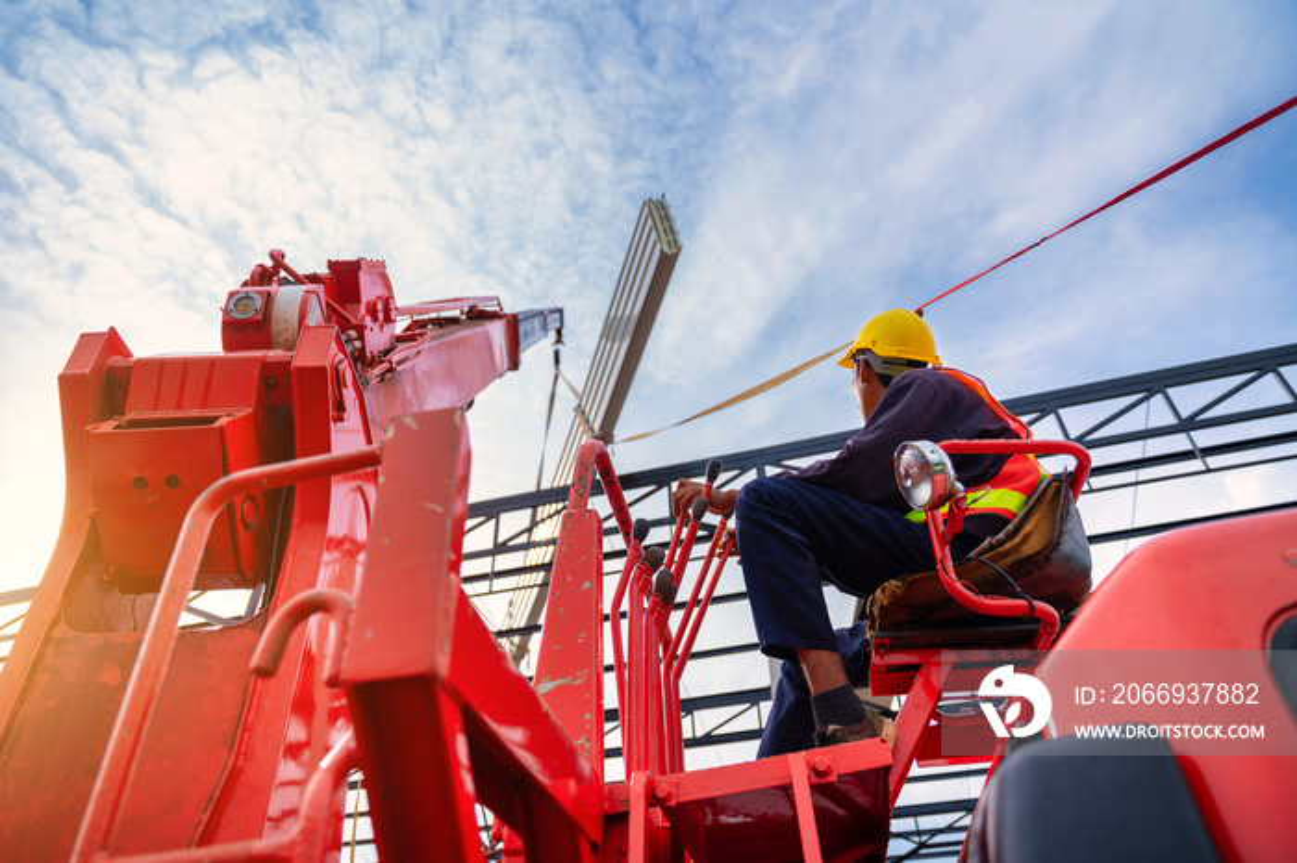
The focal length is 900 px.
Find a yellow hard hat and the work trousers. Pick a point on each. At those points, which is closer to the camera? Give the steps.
Yellow hard hat: at (895, 339), depth ~ 282.4 cm
Work trousers: at (799, 571), depth ~ 208.0 cm
Depths: 208.0 < 282.4
Closer to the camera: work trousers
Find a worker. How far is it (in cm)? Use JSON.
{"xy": [862, 525], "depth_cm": 216.3}
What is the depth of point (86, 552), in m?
1.864
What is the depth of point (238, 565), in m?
1.884
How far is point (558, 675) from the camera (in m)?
1.999
